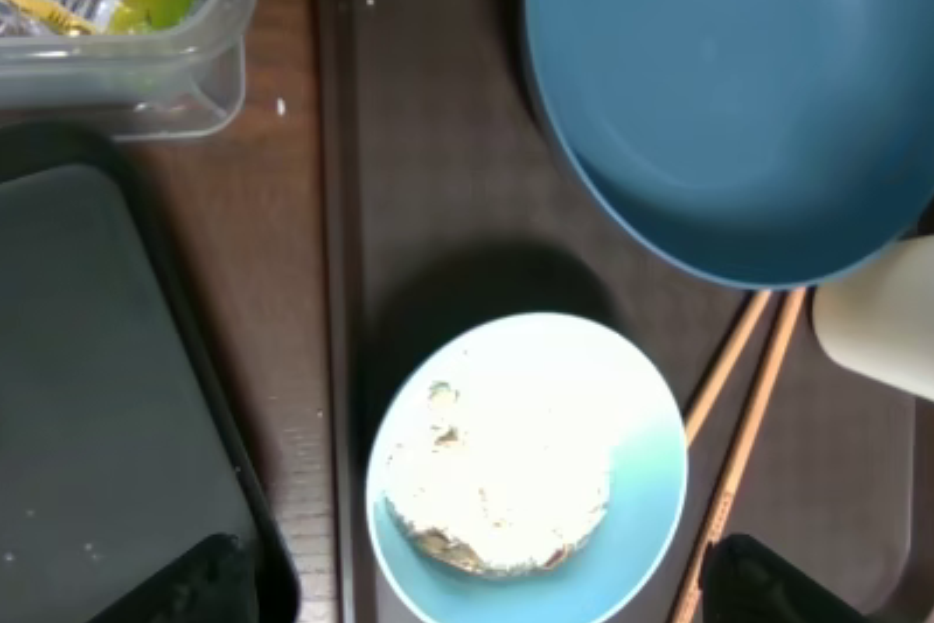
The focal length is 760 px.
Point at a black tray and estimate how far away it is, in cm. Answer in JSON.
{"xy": [36, 178], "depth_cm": 25.1}
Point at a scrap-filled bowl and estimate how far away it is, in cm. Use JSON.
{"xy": [540, 390], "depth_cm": 29.8}
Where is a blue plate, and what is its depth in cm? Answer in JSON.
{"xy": [753, 12], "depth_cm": 33.0}
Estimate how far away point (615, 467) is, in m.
0.31
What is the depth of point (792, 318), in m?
0.34
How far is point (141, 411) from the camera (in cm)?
26.7
